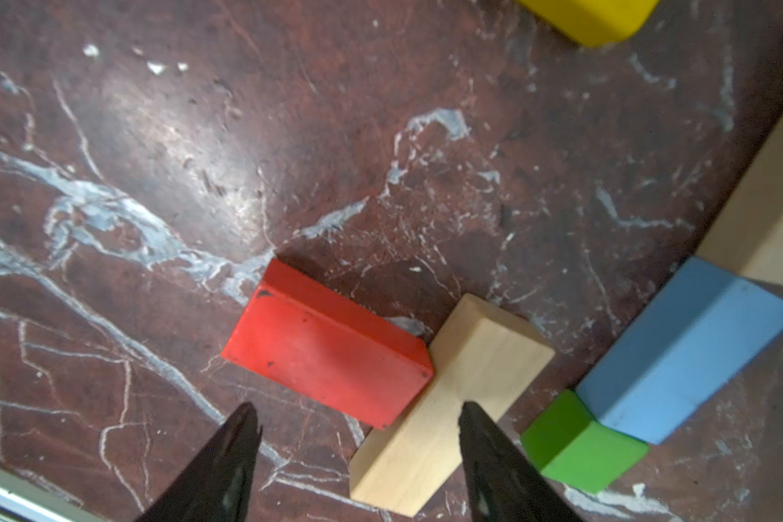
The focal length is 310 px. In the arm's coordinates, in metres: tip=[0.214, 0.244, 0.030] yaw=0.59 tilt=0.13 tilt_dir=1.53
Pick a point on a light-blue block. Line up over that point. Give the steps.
Light-blue block: at (710, 321)
Spot straight below the gripper: (357, 398)
Offset right in the picture ≈ 0.107 m
Offset up in the picture ≈ 0.026 m
Picture right, in the arm's axes = (cos(yaw), sin(yaw)) = (cos(0.59), sin(0.59)) = (0.831, 0.556)
Picture up, in the arm's axes = (-sin(yaw), cos(yaw)) = (-0.556, 0.831)
Move = offset right * picture right + offset up * picture up = 0.107 * (0.831, 0.556) + 0.026 * (-0.556, 0.831) = (0.074, 0.081) m
New position = tip + move = (0.214, 0.244) + (0.074, 0.081) = (0.288, 0.325) m
Distance to move = sqrt(0.074^2 + 0.081^2) = 0.110 m
Already lined up (within 0.02 m)? 0.110 >= 0.02, so no
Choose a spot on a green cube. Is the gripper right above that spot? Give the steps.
Green cube: at (581, 453)
Spot straight below the gripper: (357, 398)
Offset right in the picture ≈ 0.083 m
Offset up in the picture ≈ -0.029 m
Picture right, in the arm's axes = (cos(yaw), sin(yaw)) = (cos(0.59), sin(0.59)) = (0.831, 0.556)
Picture up, in the arm's axes = (-sin(yaw), cos(yaw)) = (-0.556, 0.831)
Move = offset right * picture right + offset up * picture up = 0.083 * (0.831, 0.556) + (-0.029) * (-0.556, 0.831) = (0.085, 0.022) m
New position = tip + move = (0.214, 0.244) + (0.085, 0.022) = (0.299, 0.266) m
Distance to move = sqrt(0.085^2 + 0.022^2) = 0.088 m
Lined up (within 0.02 m)? 0.088 >= 0.02, so no
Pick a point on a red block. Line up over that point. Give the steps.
Red block: at (310, 340)
Spot straight below the gripper: (357, 398)
Offset right in the picture ≈ -0.014 m
Offset up in the picture ≈ 0.022 m
Picture right, in the arm's axes = (cos(yaw), sin(yaw)) = (cos(0.59), sin(0.59)) = (0.831, 0.556)
Picture up, in the arm's axes = (-sin(yaw), cos(yaw)) = (-0.556, 0.831)
Move = offset right * picture right + offset up * picture up = -0.014 * (0.831, 0.556) + 0.022 * (-0.556, 0.831) = (-0.024, 0.010) m
New position = tip + move = (0.214, 0.244) + (-0.024, 0.010) = (0.190, 0.254) m
Distance to move = sqrt((-0.024)^2 + 0.010^2) = 0.026 m
Already lined up (within 0.02 m)? 0.026 >= 0.02, so no
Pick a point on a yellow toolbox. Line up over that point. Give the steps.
Yellow toolbox: at (599, 4)
Spot straight below the gripper: (357, 398)
Offset right in the picture ≈ 0.048 m
Offset up in the picture ≈ 0.101 m
Picture right, in the arm's axes = (cos(yaw), sin(yaw)) = (cos(0.59), sin(0.59)) = (0.831, 0.556)
Picture up, in the arm's axes = (-sin(yaw), cos(yaw)) = (-0.556, 0.831)
Move = offset right * picture right + offset up * picture up = 0.048 * (0.831, 0.556) + 0.101 * (-0.556, 0.831) = (-0.016, 0.111) m
New position = tip + move = (0.214, 0.244) + (-0.016, 0.111) = (0.198, 0.355) m
Distance to move = sqrt((-0.016)^2 + 0.111^2) = 0.112 m
Already lined up (within 0.02 m)? 0.112 >= 0.02, so no
